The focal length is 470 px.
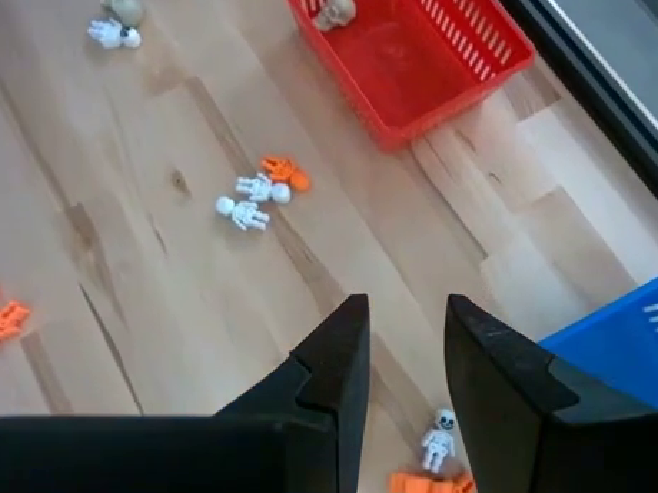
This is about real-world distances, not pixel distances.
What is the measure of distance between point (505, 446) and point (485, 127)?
0.29m

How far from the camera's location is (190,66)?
0.34 meters

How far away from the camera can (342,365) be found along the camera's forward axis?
2.82 inches

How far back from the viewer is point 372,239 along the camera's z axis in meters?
0.30

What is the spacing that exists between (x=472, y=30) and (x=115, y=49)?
25.7 cm

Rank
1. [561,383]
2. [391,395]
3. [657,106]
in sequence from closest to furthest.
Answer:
[561,383]
[391,395]
[657,106]

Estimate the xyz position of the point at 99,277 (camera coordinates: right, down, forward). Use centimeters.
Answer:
(-14.4, 2.0, 30.7)

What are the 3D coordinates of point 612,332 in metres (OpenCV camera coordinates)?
(0.180, 0.055, 0.279)

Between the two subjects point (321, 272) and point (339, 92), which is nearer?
point (321, 272)

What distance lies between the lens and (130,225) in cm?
31.5

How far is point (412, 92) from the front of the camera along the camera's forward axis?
332mm

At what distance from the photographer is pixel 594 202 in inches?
12.04

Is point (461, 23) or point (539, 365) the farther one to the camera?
point (461, 23)

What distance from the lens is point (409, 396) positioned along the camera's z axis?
27.9 centimetres

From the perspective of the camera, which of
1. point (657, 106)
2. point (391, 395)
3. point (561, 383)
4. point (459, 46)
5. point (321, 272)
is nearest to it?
point (561, 383)

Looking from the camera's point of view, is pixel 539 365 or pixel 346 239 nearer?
pixel 539 365

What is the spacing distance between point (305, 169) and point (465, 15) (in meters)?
0.15

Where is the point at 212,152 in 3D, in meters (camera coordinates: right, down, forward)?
(-0.079, -0.065, 0.327)

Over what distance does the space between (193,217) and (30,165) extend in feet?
0.39

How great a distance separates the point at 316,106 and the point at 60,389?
0.793ft

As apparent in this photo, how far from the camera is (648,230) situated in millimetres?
299

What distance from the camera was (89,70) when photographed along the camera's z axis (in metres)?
0.35

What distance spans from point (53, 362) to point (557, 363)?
305 mm
